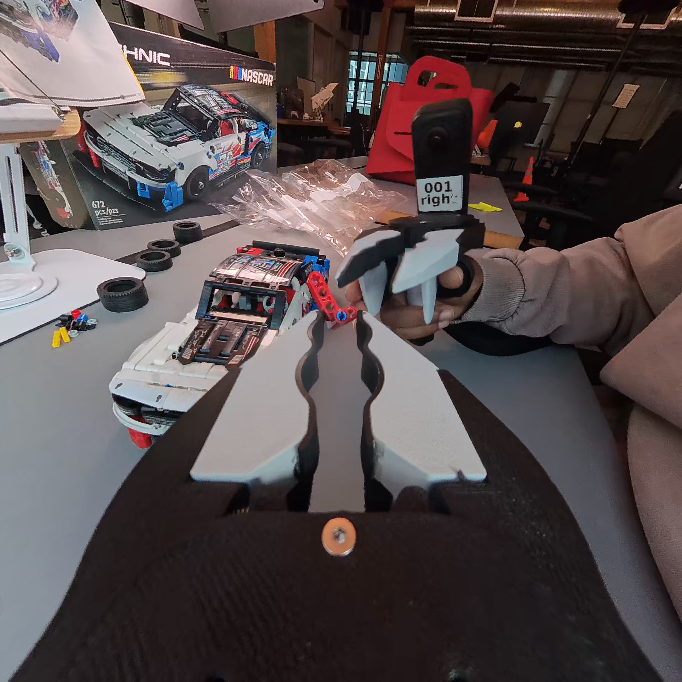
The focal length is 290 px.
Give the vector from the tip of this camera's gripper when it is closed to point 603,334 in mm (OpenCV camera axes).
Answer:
(286, 7, 159)

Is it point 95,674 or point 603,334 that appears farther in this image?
point 603,334

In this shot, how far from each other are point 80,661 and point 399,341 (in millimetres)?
100

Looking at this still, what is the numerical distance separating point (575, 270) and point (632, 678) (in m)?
0.360

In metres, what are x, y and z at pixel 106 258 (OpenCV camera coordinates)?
(-0.326, -0.114, 0.398)

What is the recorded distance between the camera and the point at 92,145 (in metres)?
0.425

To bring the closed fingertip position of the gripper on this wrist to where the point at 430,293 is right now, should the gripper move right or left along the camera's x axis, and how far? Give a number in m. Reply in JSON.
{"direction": "right", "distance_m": 0.061}

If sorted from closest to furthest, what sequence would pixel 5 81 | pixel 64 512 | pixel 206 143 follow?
1. pixel 64 512
2. pixel 5 81
3. pixel 206 143

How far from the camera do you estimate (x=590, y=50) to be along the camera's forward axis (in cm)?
460.3

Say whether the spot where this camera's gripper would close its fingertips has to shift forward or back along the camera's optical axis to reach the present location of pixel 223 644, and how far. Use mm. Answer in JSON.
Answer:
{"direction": "back", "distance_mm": 114}

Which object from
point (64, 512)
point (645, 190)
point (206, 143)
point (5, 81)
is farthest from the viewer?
point (645, 190)

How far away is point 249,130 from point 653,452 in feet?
2.459

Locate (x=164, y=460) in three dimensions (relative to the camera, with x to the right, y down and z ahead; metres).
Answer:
(-0.041, 0.028, 0.066)

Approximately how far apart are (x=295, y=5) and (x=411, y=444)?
0.690 m

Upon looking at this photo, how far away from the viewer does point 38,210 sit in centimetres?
49.6

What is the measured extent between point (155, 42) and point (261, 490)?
2.129 ft

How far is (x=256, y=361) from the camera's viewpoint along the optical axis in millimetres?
98

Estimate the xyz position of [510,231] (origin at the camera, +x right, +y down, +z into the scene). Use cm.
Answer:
(37.1, -23.9, 62.4)

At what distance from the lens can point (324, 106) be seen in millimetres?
3466

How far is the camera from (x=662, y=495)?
0.178 meters

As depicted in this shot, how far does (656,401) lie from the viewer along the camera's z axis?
20.9 centimetres

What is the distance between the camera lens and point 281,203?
1.822 feet

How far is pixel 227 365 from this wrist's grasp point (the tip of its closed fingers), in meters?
0.096

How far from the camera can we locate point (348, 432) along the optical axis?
222mm

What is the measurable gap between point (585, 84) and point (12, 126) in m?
7.685

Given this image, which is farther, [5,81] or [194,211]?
[194,211]
